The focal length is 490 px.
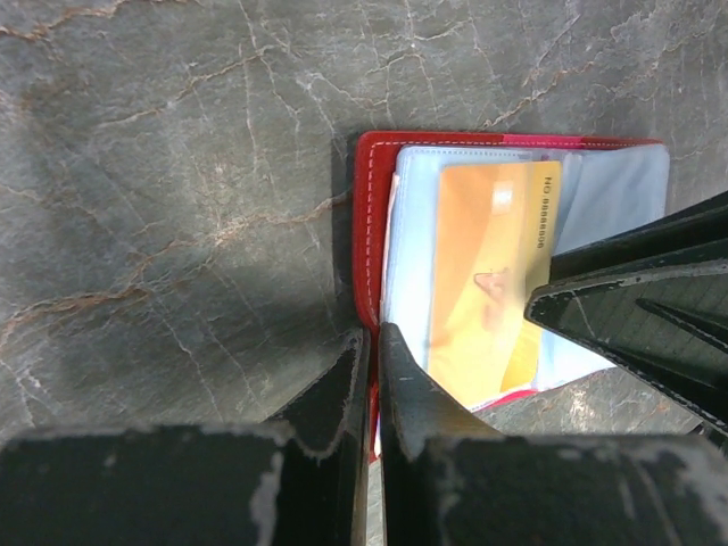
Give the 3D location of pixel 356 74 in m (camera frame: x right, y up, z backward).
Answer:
(-0.002, 0.053, -0.131)

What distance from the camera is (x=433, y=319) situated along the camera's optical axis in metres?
0.155

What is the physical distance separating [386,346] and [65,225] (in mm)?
76

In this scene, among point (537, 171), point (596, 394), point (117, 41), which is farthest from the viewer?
point (596, 394)

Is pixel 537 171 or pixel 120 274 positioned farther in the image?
pixel 537 171

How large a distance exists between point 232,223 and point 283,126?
0.090 ft

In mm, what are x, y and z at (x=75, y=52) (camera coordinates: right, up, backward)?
(-57, 43, -98)

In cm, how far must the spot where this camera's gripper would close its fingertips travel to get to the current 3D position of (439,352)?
2.5

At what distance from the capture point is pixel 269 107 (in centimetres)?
12.1

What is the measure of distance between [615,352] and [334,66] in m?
0.123

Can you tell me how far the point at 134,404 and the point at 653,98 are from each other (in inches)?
8.94

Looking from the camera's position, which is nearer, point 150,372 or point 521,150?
point 150,372

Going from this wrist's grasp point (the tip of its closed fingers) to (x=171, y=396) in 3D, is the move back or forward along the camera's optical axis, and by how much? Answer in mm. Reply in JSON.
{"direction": "back", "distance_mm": 24}

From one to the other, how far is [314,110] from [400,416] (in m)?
0.082

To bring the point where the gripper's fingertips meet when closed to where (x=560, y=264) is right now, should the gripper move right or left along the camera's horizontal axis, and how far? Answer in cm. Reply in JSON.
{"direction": "right", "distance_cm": 6.8}

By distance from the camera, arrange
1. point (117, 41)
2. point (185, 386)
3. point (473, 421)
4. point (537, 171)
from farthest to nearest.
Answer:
1. point (537, 171)
2. point (185, 386)
3. point (117, 41)
4. point (473, 421)

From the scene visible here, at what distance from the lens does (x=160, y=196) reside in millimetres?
112

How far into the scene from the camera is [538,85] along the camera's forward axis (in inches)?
6.60

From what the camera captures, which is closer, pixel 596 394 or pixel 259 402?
pixel 259 402

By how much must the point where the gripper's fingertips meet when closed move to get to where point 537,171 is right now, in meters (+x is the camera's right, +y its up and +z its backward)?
(0.055, 0.053, -0.012)

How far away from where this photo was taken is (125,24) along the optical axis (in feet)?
0.331

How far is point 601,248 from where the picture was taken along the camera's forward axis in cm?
16.7

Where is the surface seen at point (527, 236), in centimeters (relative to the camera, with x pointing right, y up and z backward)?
(5.6, 1.3, -16.7)

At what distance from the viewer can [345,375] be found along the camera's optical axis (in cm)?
10.2

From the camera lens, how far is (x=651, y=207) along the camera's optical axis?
0.650ft

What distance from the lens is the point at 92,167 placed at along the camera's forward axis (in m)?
0.104
